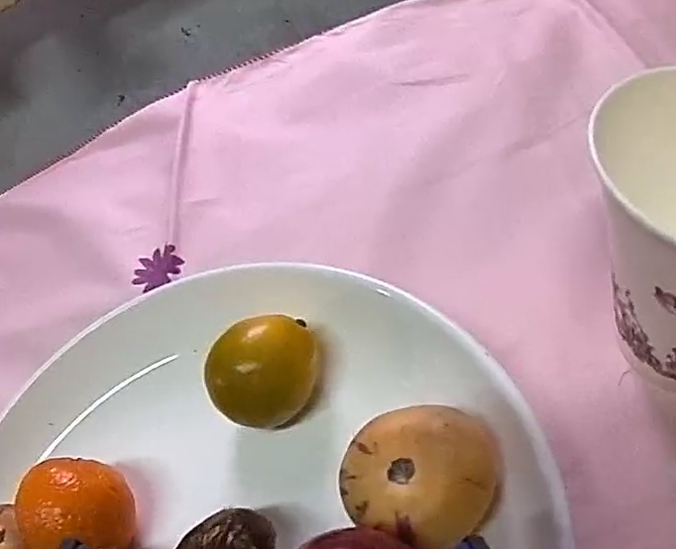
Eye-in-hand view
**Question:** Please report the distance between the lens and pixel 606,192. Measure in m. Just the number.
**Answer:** 0.140

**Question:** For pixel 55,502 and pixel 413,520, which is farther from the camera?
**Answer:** pixel 55,502

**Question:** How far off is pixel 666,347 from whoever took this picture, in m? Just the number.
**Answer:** 0.161

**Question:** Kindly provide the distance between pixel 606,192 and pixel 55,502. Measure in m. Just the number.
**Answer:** 0.198

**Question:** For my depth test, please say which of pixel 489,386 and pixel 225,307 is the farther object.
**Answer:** pixel 225,307

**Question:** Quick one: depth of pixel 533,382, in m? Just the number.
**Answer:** 0.200

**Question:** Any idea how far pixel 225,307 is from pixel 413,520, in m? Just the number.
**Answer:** 0.122

